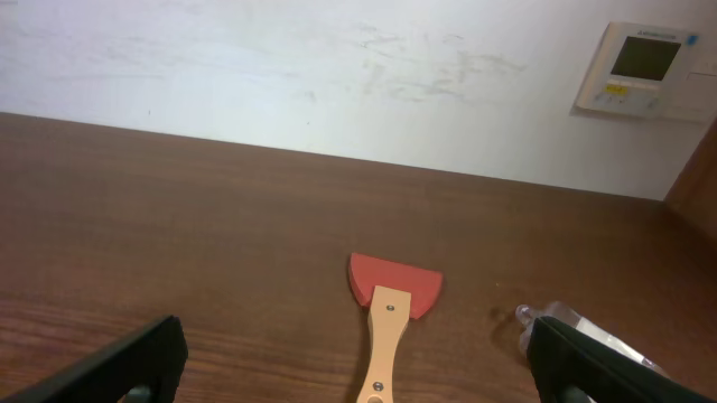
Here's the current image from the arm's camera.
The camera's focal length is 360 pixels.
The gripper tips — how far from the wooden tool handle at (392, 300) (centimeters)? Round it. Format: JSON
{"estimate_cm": 24}
